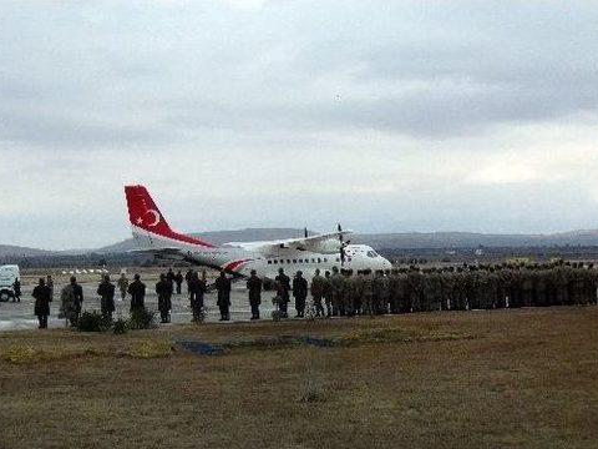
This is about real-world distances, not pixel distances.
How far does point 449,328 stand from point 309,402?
10391 millimetres

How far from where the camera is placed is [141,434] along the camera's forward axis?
37.0 ft

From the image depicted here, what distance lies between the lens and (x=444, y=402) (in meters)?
12.8

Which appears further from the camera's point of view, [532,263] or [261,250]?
[261,250]

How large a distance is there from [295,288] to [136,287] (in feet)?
15.4

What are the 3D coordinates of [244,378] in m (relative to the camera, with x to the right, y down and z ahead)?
(-0.88, 2.49, 15.74)

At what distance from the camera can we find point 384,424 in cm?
1146

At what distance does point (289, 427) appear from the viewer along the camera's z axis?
37.6ft

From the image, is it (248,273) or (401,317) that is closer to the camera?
(401,317)

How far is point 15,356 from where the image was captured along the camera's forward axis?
18618 mm

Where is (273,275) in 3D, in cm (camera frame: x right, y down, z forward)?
(-121, 239, 4611)

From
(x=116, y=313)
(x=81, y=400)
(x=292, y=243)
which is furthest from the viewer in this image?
(x=292, y=243)

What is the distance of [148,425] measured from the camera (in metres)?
11.8

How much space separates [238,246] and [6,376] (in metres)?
30.4

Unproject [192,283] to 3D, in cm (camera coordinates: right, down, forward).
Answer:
(-310, 172, 2831)

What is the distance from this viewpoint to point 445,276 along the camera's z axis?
29289 millimetres

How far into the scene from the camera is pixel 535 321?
24005mm

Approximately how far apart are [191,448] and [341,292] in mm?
17989

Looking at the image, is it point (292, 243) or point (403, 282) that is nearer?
point (403, 282)

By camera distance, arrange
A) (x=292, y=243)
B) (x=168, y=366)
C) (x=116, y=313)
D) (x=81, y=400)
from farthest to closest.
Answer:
(x=292, y=243), (x=116, y=313), (x=168, y=366), (x=81, y=400)

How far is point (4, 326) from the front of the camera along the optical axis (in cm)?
2883

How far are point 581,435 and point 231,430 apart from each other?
3.94 metres

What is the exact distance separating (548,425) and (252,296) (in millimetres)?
17961
